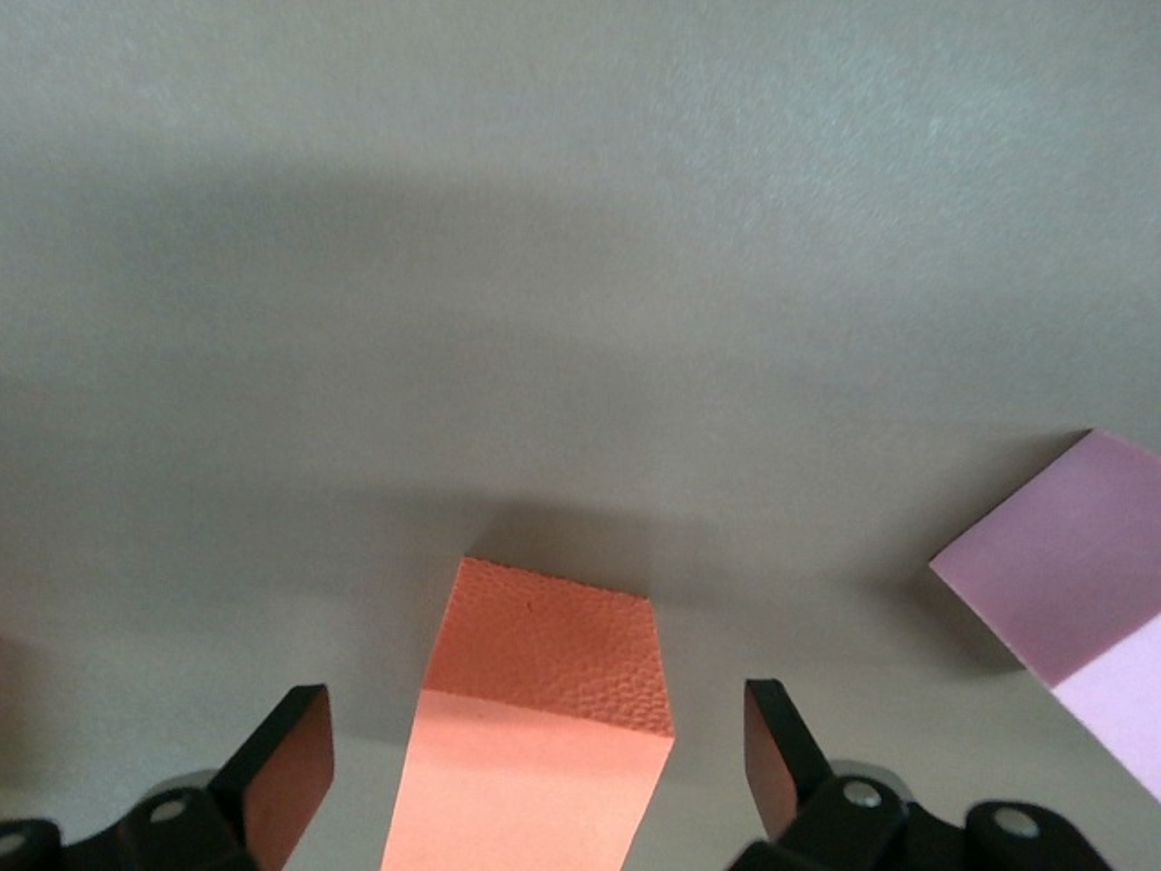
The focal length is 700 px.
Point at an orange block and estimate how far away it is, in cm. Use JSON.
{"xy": [541, 733], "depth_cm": 16.1}
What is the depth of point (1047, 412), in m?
0.201
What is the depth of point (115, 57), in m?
0.164
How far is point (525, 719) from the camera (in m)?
0.160
